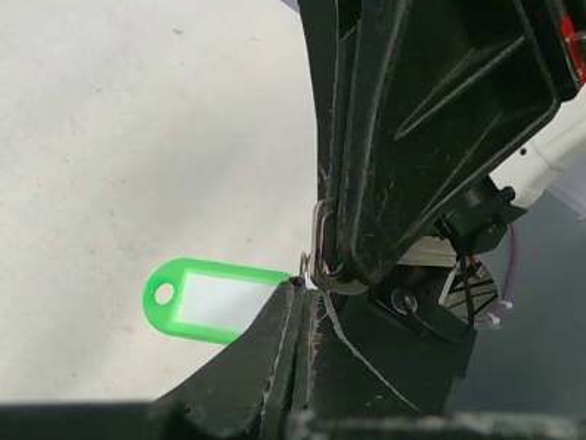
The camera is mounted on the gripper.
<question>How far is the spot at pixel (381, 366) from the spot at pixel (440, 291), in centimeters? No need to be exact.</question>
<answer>About 12 cm.</answer>
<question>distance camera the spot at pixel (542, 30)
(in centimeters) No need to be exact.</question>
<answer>The camera is 15 cm from the spot at pixel (542, 30).</answer>
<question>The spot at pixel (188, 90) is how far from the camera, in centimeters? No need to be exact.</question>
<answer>Somewhere near 65 cm.</answer>
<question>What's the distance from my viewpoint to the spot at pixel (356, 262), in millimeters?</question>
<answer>Estimated at 137 mm.</answer>
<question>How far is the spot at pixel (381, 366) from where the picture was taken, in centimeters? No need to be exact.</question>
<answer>I'd estimate 55 cm.</answer>
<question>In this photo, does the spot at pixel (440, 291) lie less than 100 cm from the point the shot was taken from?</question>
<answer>yes</answer>
